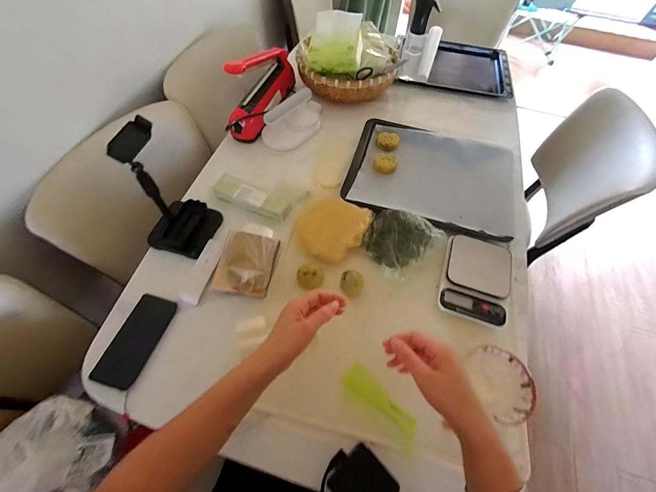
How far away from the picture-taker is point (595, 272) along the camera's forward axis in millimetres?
1540

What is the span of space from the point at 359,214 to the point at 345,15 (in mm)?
548

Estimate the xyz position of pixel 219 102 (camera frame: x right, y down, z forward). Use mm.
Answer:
(-348, -461, 984)

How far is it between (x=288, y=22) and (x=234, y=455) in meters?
1.526

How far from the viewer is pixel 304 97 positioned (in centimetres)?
80.0

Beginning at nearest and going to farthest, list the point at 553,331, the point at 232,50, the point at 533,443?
the point at 232,50
the point at 533,443
the point at 553,331

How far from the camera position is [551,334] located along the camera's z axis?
1337mm

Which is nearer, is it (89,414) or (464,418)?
(464,418)

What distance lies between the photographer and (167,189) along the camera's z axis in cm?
72.0

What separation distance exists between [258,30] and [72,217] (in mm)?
1136

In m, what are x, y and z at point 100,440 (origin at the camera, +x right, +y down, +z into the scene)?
(-0.364, 0.310, 0.491)

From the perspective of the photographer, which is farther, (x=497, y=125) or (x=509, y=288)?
(x=497, y=125)

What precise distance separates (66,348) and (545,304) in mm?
1696

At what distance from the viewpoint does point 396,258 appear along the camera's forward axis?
1.958 feet

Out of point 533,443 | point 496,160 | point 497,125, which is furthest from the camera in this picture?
point 533,443

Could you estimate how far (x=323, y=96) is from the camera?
3.017 feet

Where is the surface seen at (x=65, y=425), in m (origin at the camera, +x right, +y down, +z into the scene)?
(-0.412, 0.281, 0.482)

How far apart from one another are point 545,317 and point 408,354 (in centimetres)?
133.0

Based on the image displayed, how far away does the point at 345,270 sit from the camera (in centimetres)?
61.9

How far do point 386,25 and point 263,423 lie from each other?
77.29 inches

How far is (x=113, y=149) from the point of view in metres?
0.454

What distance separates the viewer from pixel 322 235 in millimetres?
642
